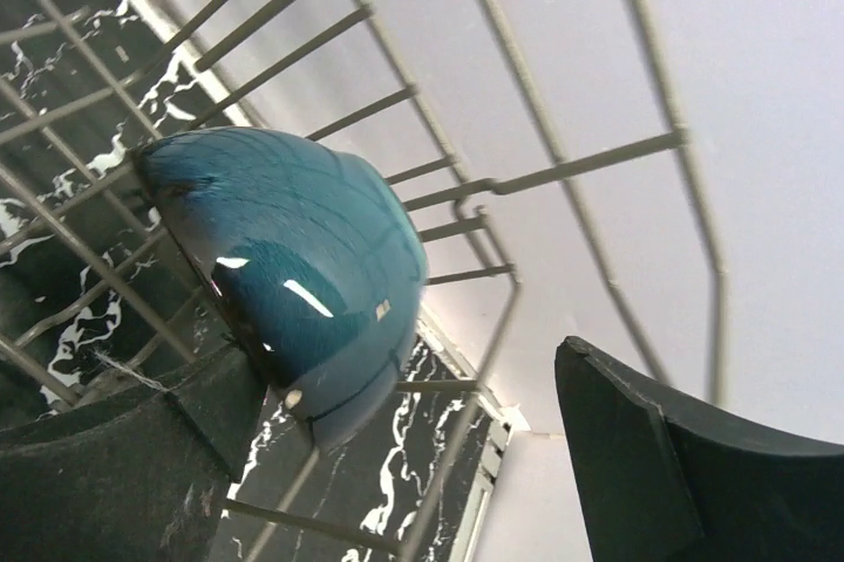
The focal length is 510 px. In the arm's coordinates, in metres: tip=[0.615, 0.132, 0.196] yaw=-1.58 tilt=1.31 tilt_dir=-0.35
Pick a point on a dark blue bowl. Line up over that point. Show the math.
Dark blue bowl: at (287, 223)
Spot straight below the gripper: (143, 381)
Offset right in the picture ≈ -0.045 m (measured parallel to the ground, though from here the point appears right of the landing spot)
Offset up in the picture ≈ 0.025 m
Picture right, in the arm's axes = (cos(yaw), sin(yaw)) = (cos(-1.58), sin(-1.58)) = (-0.009, -1.000)
Picture up, in the arm's axes = (-sin(yaw), cos(yaw)) = (1.000, -0.009)
Move = offset right × picture right + offset up × picture up = -0.045 × (-0.009, -1.000) + 0.025 × (1.000, -0.009) = (0.025, 0.045) m
Goal = tip + move = (0.615, 0.132) + (0.025, 0.045) = (0.640, 0.177) m
Distance to move = √(0.025² + 0.045²) = 0.051 m
Lined up to begin with (within 0.02 m)? 0.051 ≥ 0.02, so no
